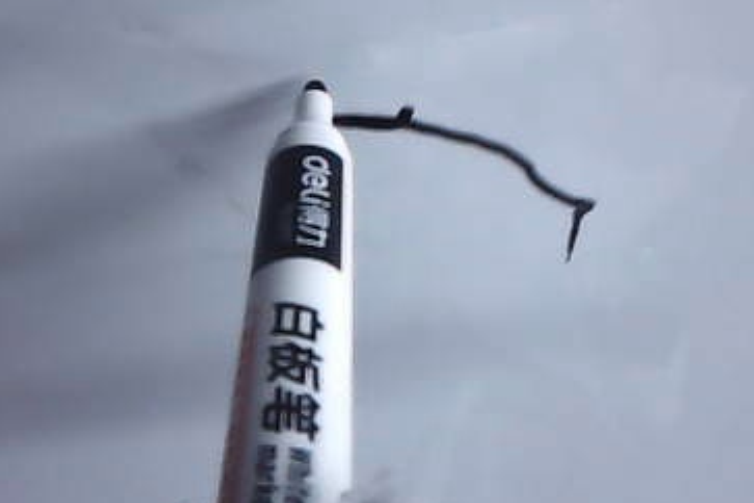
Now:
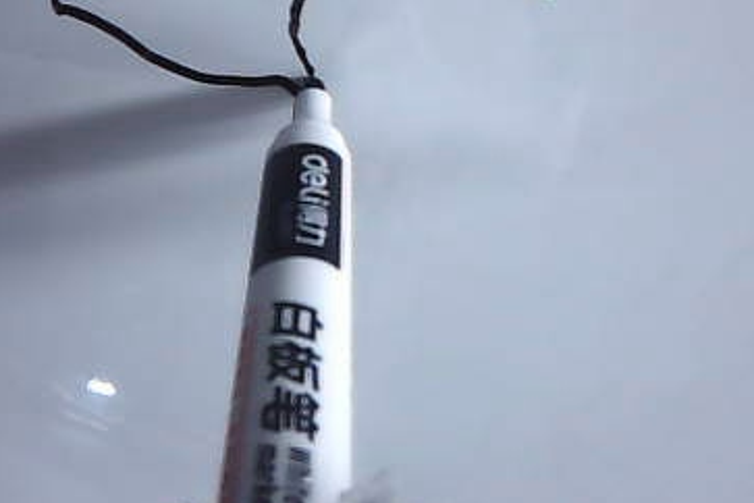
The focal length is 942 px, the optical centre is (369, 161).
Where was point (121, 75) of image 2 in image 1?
hidden
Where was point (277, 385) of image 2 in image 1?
on the gripper
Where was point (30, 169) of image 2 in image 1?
hidden
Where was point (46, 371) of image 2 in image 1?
out of view
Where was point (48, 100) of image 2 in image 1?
hidden
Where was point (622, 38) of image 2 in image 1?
out of view
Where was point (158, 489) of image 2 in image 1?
out of view
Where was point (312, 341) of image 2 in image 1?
on the gripper
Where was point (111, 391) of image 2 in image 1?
out of view
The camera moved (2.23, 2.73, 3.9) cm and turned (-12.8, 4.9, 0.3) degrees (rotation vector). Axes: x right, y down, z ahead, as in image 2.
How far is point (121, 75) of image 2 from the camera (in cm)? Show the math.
In image 1: hidden, so can't triangulate
Depth by eye ≈ 19.5 cm
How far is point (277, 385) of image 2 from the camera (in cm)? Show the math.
In image 1: it moves with the camera, so can't triangulate
Depth by eye ≈ 10.0 cm
